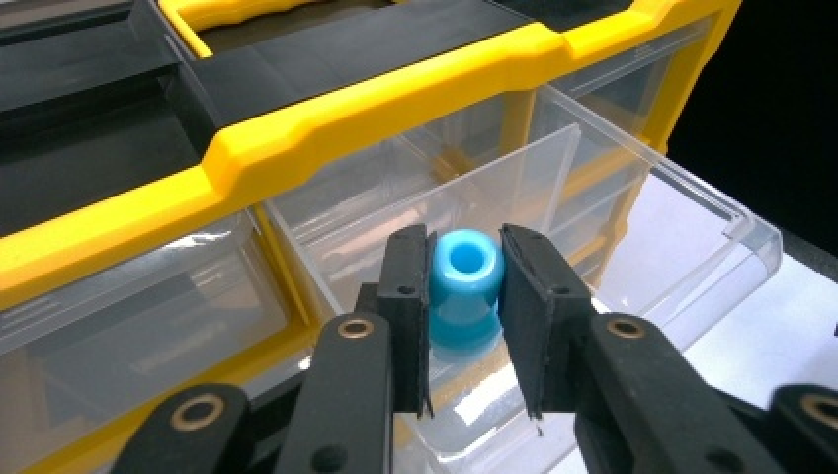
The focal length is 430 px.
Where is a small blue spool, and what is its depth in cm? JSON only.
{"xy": [467, 271], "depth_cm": 10.5}
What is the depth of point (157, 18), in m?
0.181
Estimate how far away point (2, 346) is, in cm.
10.8
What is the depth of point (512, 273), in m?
0.091
